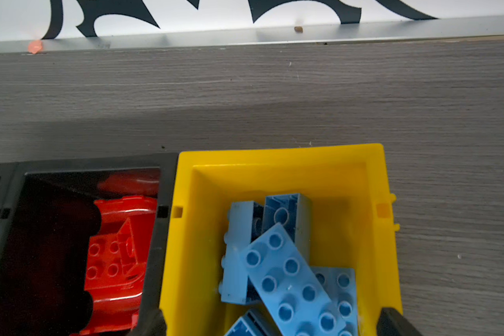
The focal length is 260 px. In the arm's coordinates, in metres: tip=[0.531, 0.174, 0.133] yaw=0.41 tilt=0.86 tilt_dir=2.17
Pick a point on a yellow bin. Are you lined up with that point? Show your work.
Yellow bin: at (281, 155)
Going straight down, the gripper lands at: (295, 306)
Gap right in the image ≈ -0.002 m
Gap up in the image ≈ 0.075 m
Image right, in the arm's axes = (cos(yaw), sin(yaw)) = (cos(0.41), sin(0.41)) = (0.917, 0.399)
Image up, in the arm's axes = (-sin(yaw), cos(yaw)) = (-0.399, 0.917)
Move = gap right × image right + gap up × image up = -0.002 × (0.917, 0.399) + 0.075 × (-0.399, 0.917) = (-0.032, 0.068) m
New position = tip + move = (0.531, 0.174) + (-0.032, 0.068) = (0.499, 0.242) m
Distance to move = √((-0.032)² + 0.068²) = 0.075 m
Lined up (within 0.02 m)? 0.075 ≥ 0.02, so no
